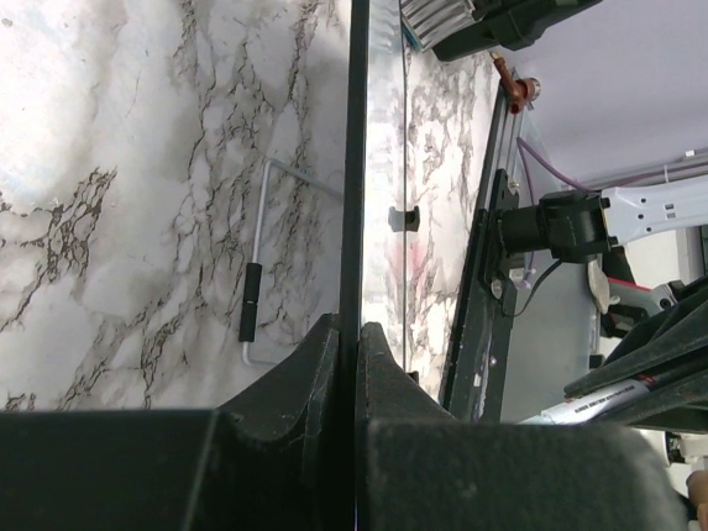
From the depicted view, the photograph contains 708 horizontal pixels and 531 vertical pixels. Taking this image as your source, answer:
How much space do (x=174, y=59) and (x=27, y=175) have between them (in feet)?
0.40

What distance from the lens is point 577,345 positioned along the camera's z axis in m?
0.94

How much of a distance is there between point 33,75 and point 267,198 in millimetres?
155

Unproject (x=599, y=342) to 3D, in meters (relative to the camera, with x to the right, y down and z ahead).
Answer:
(0.562, 0.176, 1.083)

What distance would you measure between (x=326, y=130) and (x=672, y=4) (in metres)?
0.59

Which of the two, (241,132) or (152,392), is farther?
(241,132)

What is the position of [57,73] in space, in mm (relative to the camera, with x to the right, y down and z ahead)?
(-154, -100, 254)

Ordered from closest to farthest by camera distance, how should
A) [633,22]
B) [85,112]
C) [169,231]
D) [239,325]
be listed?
[85,112] < [169,231] < [239,325] < [633,22]

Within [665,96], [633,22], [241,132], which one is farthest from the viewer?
[665,96]

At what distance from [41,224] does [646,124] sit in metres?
0.92

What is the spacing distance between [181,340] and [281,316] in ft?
0.27

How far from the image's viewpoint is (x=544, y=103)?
0.84 m

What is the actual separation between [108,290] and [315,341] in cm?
18.3

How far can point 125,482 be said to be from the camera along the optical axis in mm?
37

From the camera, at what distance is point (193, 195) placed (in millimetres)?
308

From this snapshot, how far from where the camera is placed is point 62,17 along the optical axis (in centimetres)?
25.9

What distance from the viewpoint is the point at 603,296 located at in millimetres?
1074

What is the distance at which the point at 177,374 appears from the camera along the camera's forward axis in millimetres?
284

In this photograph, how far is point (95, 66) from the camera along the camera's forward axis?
27.0cm

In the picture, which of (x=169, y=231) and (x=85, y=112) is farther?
(x=169, y=231)

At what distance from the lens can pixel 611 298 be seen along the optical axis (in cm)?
109.6

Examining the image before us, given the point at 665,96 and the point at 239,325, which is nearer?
the point at 239,325

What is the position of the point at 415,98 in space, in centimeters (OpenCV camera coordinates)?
(7.0, -18.9, 54.8)
